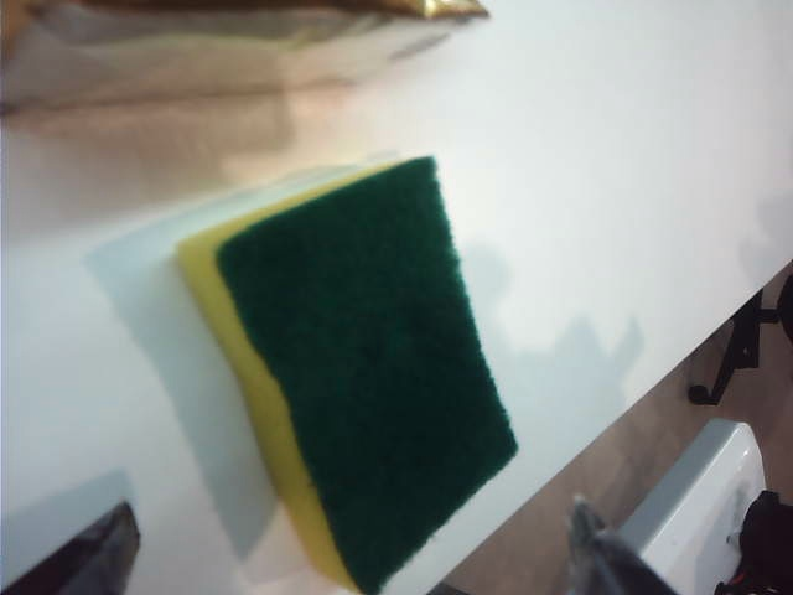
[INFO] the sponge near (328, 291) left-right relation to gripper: Left
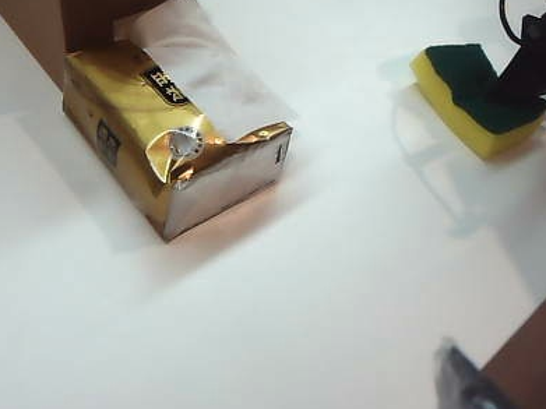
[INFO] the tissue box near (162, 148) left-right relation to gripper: Left
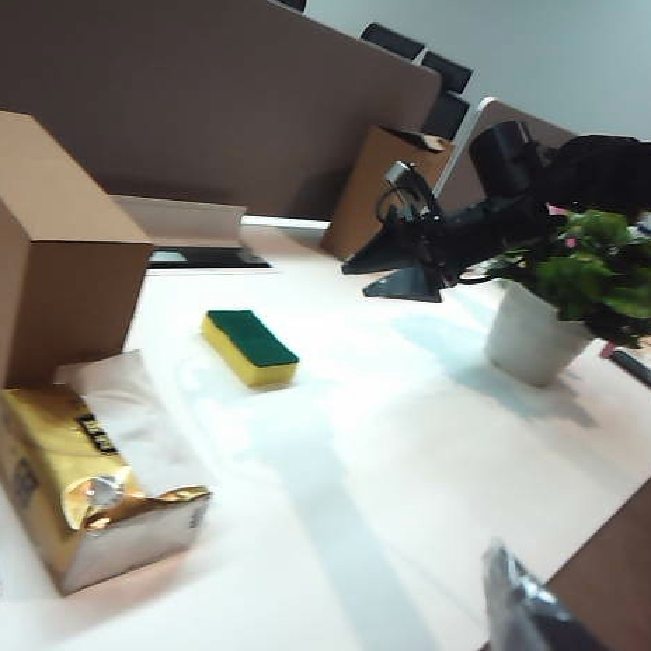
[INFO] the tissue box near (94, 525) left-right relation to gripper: Left
